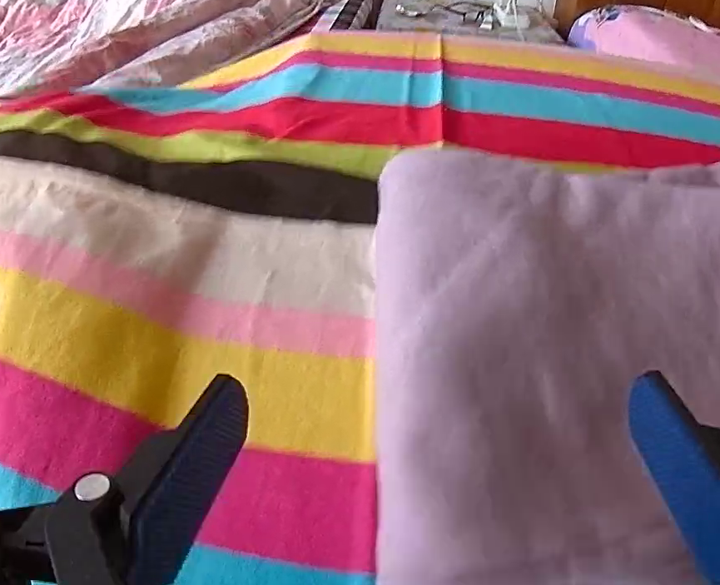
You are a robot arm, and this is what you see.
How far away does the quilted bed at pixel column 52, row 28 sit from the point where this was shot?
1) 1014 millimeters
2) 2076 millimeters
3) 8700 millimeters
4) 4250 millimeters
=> 1) 1014 millimeters
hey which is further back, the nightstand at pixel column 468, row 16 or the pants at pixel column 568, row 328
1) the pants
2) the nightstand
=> 2) the nightstand
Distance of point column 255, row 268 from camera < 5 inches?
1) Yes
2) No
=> 2) No
